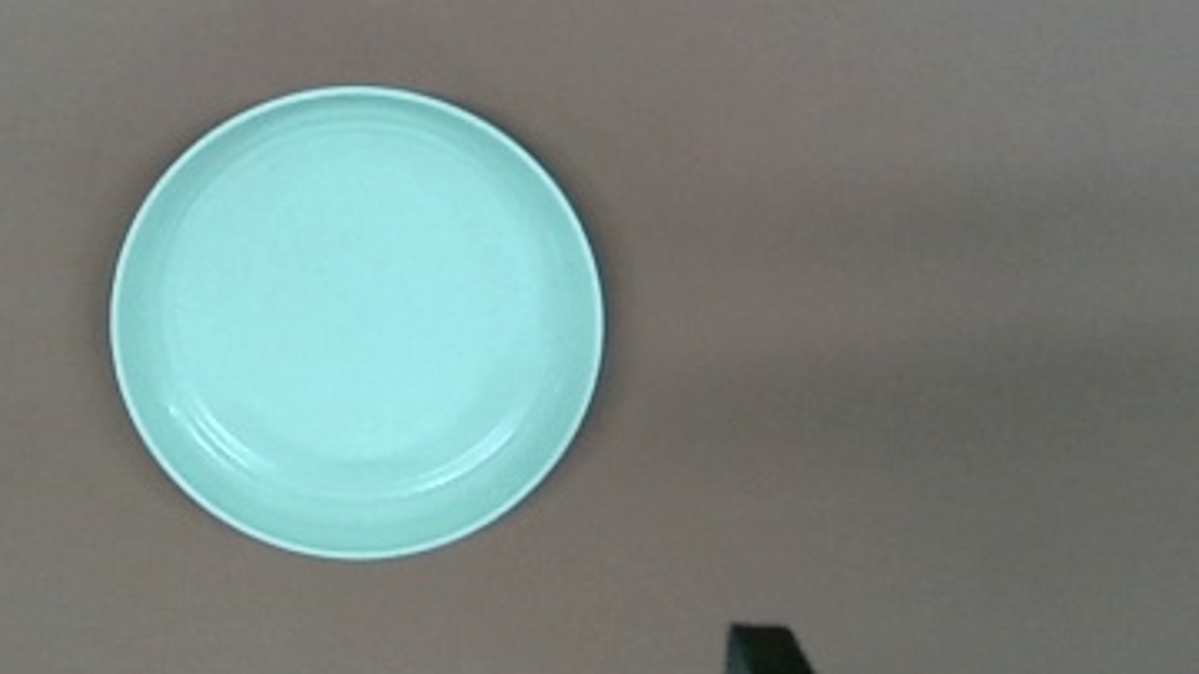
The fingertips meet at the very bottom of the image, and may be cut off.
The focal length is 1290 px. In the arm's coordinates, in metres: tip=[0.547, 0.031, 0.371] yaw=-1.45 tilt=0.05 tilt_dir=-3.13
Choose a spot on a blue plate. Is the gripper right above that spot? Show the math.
Blue plate: at (357, 303)
Spot straight below the gripper: (412, 182)
Offset right in the picture ≈ -0.023 m
Offset up in the picture ≈ -0.052 m
Picture right, in the arm's axes = (cos(yaw), sin(yaw)) = (cos(-1.45), sin(-1.45)) = (0.121, -0.993)
Picture up, in the arm's axes = (-sin(yaw), cos(yaw)) = (0.993, 0.121)
Move = offset right × picture right + offset up × picture up = -0.023 × (0.121, -0.993) + (-0.052) × (0.993, 0.121) = (-0.054, 0.017) m
Goal = tip + move = (0.547, 0.031) + (-0.054, 0.017) = (0.493, 0.048) m
Length of the move = √((-0.054)² + 0.017²) = 0.057 m
Lined up (within 0.02 m)? 0.057 ≥ 0.02, so no
